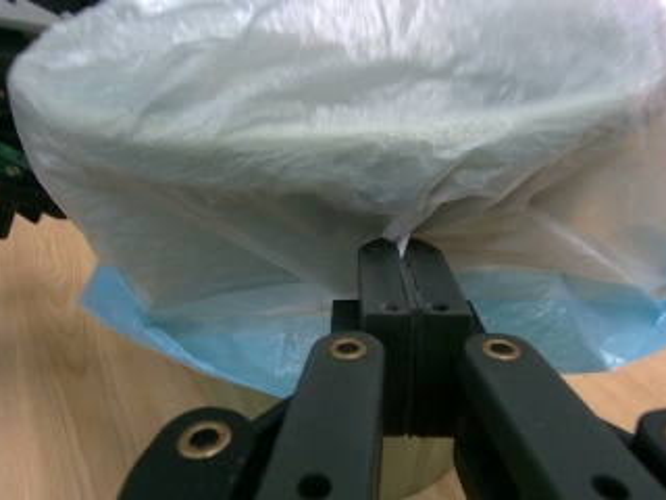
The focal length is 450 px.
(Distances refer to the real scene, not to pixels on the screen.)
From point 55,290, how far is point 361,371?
0.376 m

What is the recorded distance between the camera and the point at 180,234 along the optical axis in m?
0.123

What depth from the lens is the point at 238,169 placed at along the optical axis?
99mm

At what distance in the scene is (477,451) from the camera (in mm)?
70

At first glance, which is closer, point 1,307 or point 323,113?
point 323,113

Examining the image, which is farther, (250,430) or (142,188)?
(142,188)

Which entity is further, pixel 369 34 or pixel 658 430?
pixel 369 34

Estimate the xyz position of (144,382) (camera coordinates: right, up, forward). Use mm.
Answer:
(-117, -83, 288)

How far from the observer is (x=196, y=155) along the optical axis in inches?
3.89

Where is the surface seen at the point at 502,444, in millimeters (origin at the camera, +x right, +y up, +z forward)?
(21, -24, 56)

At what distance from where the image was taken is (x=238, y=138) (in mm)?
98

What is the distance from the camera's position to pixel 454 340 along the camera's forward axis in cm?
7.7

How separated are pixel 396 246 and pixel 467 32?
0.053 meters

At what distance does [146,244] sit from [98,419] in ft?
0.625

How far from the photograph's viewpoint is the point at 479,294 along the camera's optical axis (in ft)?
0.436

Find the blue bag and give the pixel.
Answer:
(229, 334)

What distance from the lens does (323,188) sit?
0.099m

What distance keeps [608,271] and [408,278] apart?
7.8 cm
